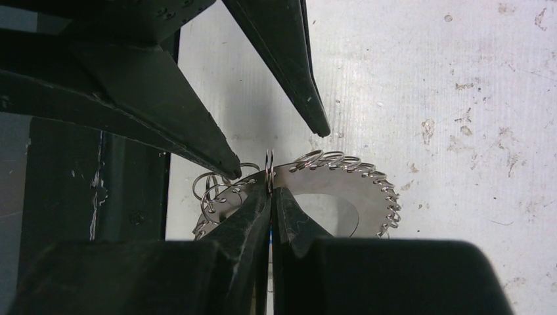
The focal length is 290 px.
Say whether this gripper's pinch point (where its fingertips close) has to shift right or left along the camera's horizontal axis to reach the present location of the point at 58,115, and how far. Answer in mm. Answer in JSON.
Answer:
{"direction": "left", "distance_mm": 66}

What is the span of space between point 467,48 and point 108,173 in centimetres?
34.0

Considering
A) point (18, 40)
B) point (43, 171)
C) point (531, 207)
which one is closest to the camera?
point (18, 40)

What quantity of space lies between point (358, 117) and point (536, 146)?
0.501 ft

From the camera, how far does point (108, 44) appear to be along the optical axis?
98 millimetres

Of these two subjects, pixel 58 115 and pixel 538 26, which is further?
pixel 538 26

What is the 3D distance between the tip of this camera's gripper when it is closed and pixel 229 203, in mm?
26

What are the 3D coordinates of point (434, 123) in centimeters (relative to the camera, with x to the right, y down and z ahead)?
(13.7, -2.9, 24.6)

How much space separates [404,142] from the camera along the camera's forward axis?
24.7cm

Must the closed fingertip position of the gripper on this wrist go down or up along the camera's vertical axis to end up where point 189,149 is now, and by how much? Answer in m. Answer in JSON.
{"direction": "up", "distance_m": 0.021}

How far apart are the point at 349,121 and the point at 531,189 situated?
16.4 centimetres

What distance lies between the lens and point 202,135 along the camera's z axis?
5.03 inches

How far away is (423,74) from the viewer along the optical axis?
0.813 ft

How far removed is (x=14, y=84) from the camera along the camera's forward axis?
0.243 ft

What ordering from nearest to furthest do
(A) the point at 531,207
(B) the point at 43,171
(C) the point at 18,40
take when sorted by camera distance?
(C) the point at 18,40 → (A) the point at 531,207 → (B) the point at 43,171

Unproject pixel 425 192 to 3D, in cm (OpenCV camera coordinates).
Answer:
(12.9, 3.1, 24.5)

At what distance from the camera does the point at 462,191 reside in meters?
0.24

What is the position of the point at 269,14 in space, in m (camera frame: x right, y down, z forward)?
(-0.002, -0.043, 0.085)

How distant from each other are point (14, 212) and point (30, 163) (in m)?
0.05

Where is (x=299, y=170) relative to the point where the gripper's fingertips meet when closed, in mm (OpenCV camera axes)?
(15, -11, 4)

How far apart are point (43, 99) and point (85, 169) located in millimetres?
212

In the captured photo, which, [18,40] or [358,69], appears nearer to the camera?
[18,40]

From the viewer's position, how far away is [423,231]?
0.24 meters

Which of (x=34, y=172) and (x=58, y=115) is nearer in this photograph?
(x=58, y=115)

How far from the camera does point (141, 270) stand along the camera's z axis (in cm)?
3.2

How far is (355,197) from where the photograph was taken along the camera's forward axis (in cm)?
17.3

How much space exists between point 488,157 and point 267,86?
0.20m
